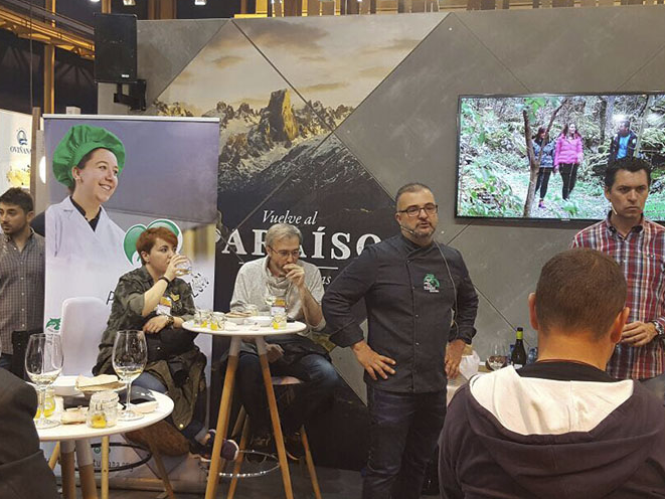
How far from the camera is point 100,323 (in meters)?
4.32

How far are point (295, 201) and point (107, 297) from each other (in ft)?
4.36

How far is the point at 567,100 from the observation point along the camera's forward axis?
14.0 feet

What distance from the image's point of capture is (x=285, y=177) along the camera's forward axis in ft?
15.9

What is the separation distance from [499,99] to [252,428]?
102 inches

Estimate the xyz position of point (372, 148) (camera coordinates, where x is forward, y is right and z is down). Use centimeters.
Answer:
(468, 26, -66)

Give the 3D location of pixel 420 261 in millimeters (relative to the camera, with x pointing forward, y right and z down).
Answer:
(3382, 415, 55)

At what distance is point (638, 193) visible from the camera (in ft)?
10.5

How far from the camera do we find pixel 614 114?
4191mm

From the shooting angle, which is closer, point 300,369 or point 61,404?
point 61,404

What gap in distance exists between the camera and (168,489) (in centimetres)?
411

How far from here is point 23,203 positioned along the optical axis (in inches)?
184

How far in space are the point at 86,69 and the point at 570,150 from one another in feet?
34.5

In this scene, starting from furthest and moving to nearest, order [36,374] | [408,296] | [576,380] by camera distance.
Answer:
1. [408,296]
2. [36,374]
3. [576,380]

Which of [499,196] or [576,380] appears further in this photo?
[499,196]

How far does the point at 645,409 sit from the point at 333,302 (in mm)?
2076

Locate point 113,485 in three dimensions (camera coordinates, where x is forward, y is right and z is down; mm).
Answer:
(4431, -1319, 1423)

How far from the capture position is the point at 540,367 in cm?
155

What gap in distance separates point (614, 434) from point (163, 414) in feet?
5.75

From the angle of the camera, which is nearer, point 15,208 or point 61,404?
point 61,404

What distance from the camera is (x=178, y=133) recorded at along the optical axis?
437 cm

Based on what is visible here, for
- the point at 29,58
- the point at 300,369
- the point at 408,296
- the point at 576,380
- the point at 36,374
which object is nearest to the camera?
the point at 576,380

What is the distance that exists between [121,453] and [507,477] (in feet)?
11.4
